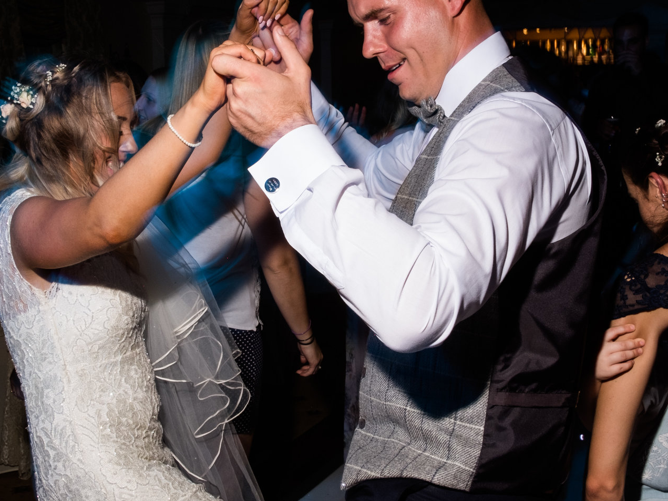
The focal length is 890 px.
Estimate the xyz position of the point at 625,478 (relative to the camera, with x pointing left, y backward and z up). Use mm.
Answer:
(-546, -1708, -427)

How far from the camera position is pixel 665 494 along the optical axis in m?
1.77

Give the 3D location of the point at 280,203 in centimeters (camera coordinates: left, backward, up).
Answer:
(7, -108, 6)

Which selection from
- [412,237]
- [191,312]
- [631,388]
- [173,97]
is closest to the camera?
[412,237]

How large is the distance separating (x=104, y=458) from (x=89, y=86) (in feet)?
2.36

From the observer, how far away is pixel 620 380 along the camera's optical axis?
1591 mm

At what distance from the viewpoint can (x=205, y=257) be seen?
8.32ft

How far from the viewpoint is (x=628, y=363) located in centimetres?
159

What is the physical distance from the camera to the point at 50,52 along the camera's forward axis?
7604 millimetres

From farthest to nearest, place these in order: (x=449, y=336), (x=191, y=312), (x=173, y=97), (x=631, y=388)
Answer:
(x=173, y=97)
(x=191, y=312)
(x=631, y=388)
(x=449, y=336)

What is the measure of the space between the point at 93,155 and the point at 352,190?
86cm

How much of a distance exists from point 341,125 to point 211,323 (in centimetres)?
63

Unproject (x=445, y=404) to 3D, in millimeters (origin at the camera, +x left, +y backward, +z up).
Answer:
(-162, -1311, -224)

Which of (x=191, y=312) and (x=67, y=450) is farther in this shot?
(x=191, y=312)

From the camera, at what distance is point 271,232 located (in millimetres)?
2591

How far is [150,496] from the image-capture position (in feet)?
5.10

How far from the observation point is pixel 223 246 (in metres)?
2.56

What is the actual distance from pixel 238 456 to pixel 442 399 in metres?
0.70

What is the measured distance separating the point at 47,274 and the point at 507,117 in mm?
904

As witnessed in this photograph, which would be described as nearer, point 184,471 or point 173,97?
point 184,471

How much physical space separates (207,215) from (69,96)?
839 millimetres

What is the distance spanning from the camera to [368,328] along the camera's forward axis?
134 cm

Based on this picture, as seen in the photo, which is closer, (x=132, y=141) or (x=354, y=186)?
(x=354, y=186)
